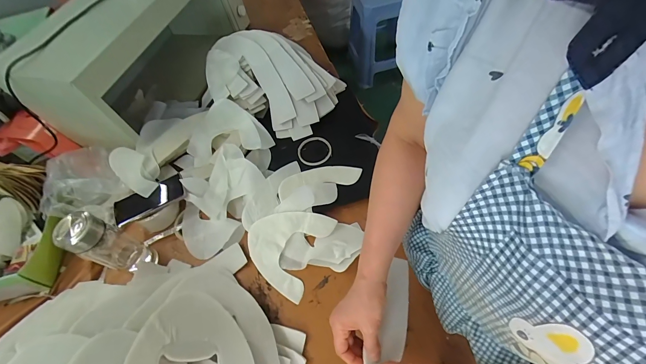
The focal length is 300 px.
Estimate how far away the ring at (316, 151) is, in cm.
75.7
